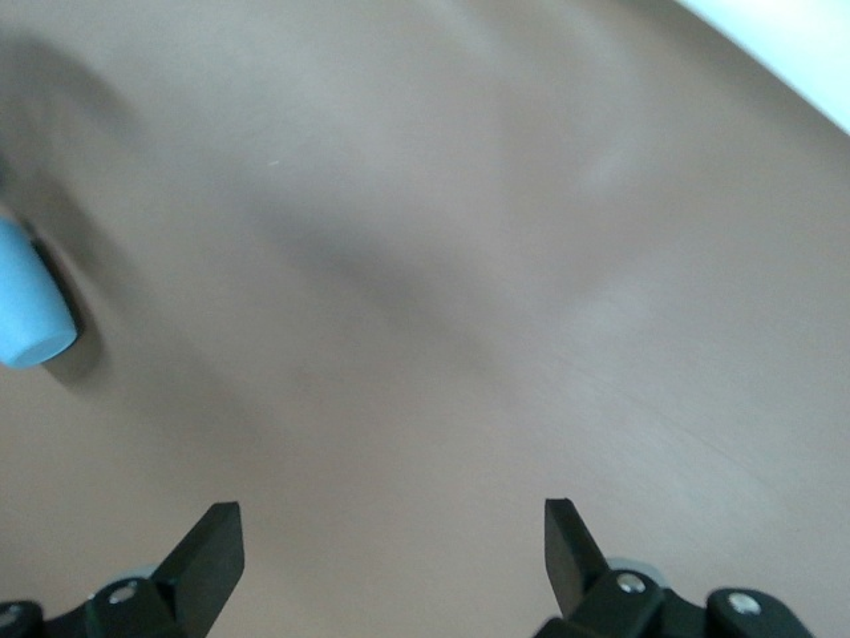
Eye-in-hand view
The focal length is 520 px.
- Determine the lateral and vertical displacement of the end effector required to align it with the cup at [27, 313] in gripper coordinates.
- You'd move 298 millimetres to the left and 39 millimetres up.
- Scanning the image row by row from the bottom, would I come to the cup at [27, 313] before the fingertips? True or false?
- False.
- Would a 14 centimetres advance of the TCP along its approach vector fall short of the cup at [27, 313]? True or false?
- True
